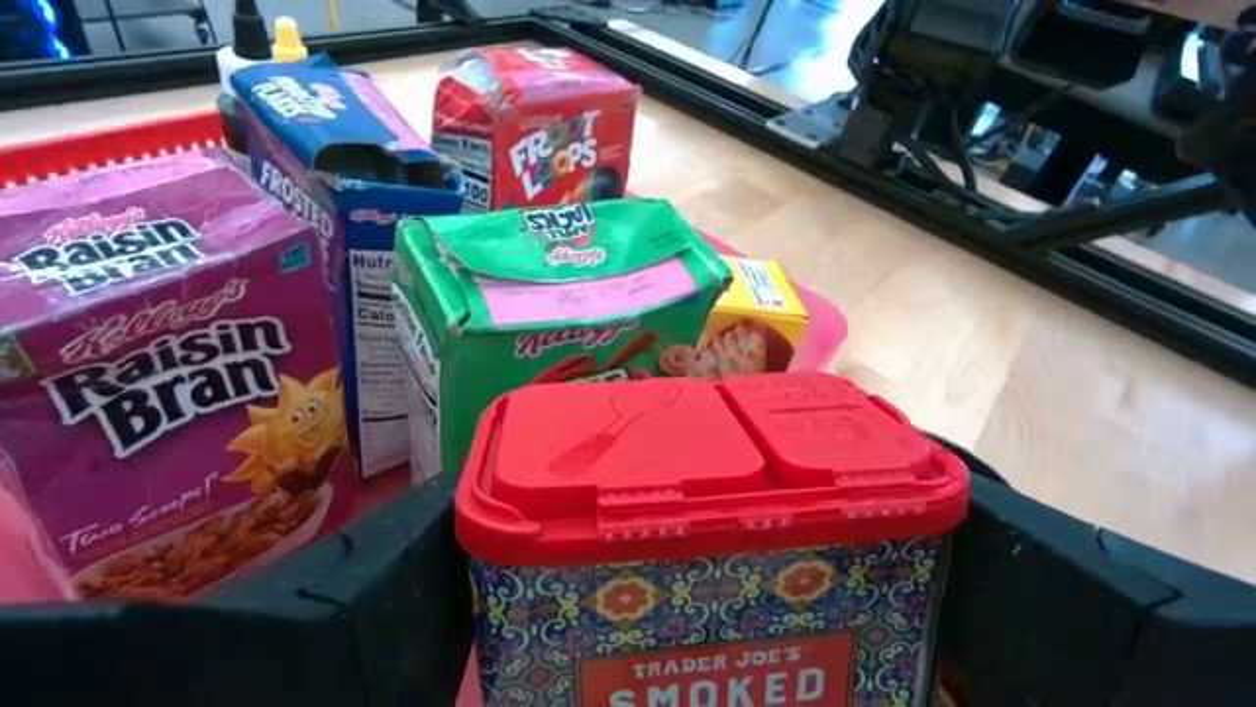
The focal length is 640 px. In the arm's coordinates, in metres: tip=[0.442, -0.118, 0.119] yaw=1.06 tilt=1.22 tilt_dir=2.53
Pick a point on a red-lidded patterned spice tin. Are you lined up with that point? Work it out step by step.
Red-lidded patterned spice tin: at (711, 515)
Spot straight below the gripper: (692, 470)
Error right in the picture ≈ -0.007 m (as if seen from straight overhead; perspective puts the point's pixel right of the landing spot)
Error up in the picture ≈ -0.028 m
Picture right, in the arm's axes = (cos(yaw), sin(yaw)) = (cos(1.06), sin(1.06)) = (0.489, 0.872)
Picture up, in the arm's axes = (-sin(yaw), cos(yaw)) = (-0.872, 0.489)
Move = error right × picture right + error up × picture up = -0.007 × (0.489, 0.872) + (-0.028) × (-0.872, 0.489) = (0.021, -0.020) m
New position = tip + move = (0.442, -0.118) + (0.021, -0.020) = (0.463, -0.138) m
Length of the move = √(0.021² + (-0.020)²) = 0.029 m
Lined up (within 0.02 m)? 0.029 ≥ 0.02, so no
